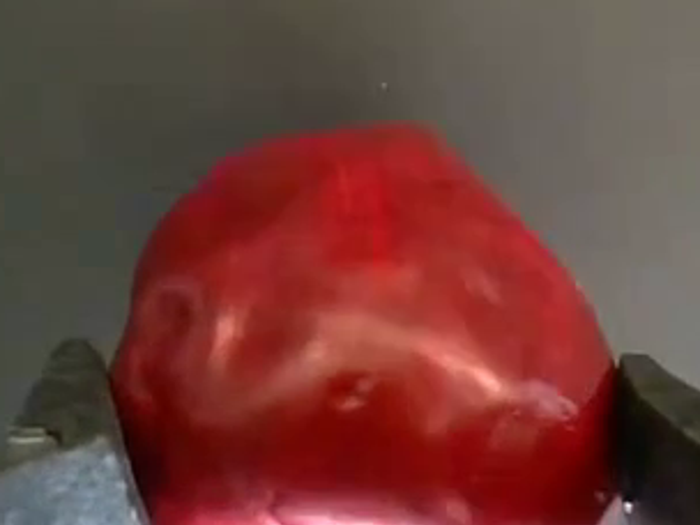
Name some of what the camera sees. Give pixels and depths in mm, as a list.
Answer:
- dark-red apple (362, 440): 82 mm

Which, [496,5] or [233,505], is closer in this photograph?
[233,505]

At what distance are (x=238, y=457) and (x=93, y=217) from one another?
0.360 ft

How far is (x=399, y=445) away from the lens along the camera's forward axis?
0.269 feet

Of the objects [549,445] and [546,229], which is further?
[546,229]

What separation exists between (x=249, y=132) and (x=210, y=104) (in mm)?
10

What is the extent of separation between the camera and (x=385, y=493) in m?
0.082

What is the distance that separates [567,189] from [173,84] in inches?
3.66

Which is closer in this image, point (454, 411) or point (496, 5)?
point (454, 411)

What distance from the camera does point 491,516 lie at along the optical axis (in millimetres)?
86

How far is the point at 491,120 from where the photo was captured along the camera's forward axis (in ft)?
0.560

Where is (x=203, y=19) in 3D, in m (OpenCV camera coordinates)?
(-0.032, -0.053, 0.165)

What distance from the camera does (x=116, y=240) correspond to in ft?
0.582

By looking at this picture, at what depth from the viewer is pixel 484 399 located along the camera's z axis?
84mm

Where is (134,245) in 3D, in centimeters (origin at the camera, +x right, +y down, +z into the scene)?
(-5.0, -0.4, 17.8)

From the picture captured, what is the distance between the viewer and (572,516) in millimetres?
91

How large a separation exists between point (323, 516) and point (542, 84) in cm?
11.9

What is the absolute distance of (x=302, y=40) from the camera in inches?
6.55
